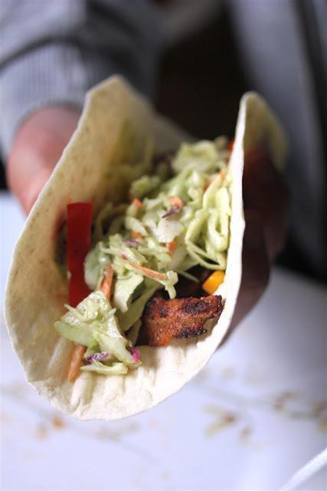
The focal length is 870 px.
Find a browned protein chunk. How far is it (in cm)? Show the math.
Pixel: (177, 318)
Opposite edges: (141, 330), (221, 304)
Size in pixels = √((221 − 141)² + (330 − 304)²) = 84 px
Real size ≈ 3.2 cm
Depth = focal length × real size ÷ size in pixels = 870 × 3.2 ÷ 84 = 33.1 cm
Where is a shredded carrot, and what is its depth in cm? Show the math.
Pixel: (76, 362)
Opposite edges: (70, 381), (80, 344)
Size in pixels = √((80 − 70)² + (381 − 344)²) = 38 px
Real size ≈ 1.5 cm
Depth = focal length × real size ÷ size in pixels = 870 × 1.5 ÷ 38 = 34.3 cm
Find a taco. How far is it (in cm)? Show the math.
Pixel: (132, 256)
Opposite edges: (70, 413), (249, 93)
Size in pixels = √((249 − 70)² + (413 − 93)²) = 367 px
Real size ≈ 14.5 cm
Depth = focal length × real size ÷ size in pixels = 870 × 14.5 ÷ 367 = 34.4 cm
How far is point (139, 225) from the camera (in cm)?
35.3
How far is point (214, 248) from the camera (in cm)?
34.2
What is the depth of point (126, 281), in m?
0.34
